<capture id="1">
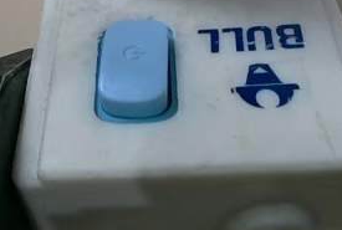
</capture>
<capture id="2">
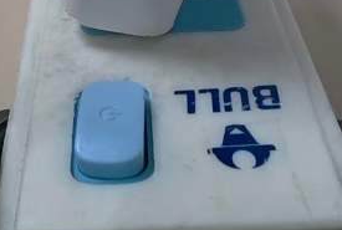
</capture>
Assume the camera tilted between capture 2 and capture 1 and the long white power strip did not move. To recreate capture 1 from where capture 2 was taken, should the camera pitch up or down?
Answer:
down
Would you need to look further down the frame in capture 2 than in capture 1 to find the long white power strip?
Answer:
yes
